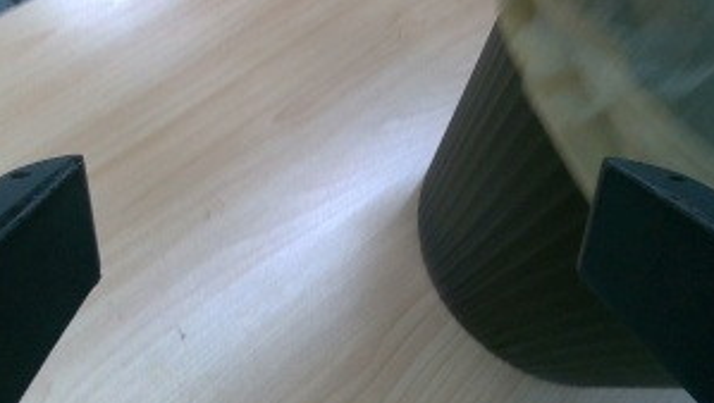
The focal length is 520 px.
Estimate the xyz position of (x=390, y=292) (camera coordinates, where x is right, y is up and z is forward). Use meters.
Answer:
(0.020, -0.058, 0.336)

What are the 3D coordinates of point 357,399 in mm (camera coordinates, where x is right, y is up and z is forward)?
(-1, -116, 308)

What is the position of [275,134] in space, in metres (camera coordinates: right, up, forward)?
(-0.059, 0.048, 0.369)

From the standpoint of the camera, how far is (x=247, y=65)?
0.39m

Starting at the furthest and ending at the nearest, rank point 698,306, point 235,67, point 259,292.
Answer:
1. point 235,67
2. point 259,292
3. point 698,306

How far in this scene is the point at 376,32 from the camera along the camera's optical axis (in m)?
0.42

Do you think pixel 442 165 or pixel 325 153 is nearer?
pixel 442 165

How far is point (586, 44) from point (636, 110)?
23 mm

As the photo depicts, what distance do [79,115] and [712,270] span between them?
14.97 inches

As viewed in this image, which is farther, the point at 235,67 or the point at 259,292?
the point at 235,67

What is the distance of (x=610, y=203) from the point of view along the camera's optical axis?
9.0 cm

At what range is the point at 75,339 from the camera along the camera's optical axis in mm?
296

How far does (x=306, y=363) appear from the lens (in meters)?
0.31

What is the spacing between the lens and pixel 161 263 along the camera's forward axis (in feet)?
1.05

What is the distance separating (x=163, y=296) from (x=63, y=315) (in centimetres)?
25.2

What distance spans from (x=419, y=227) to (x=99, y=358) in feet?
0.71

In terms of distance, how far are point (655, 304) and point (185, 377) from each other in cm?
27.5

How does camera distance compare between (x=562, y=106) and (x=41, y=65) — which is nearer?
(x=562, y=106)

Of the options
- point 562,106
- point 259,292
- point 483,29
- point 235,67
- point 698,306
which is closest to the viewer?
point 698,306

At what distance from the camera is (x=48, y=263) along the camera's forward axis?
0.07 m

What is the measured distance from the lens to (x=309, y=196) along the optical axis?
0.35 meters

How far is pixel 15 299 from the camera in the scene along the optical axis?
0.07 meters

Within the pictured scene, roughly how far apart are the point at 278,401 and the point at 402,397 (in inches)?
2.88
